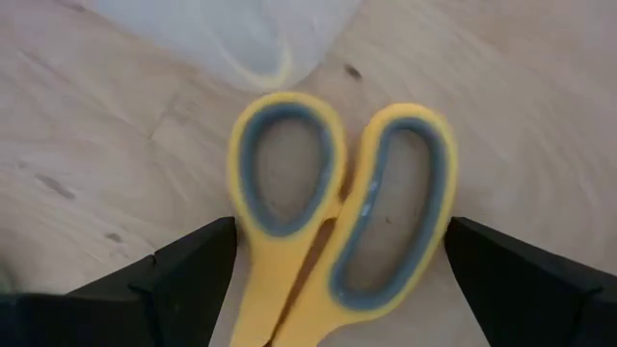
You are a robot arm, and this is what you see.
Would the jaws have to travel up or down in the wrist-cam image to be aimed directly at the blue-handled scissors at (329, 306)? down
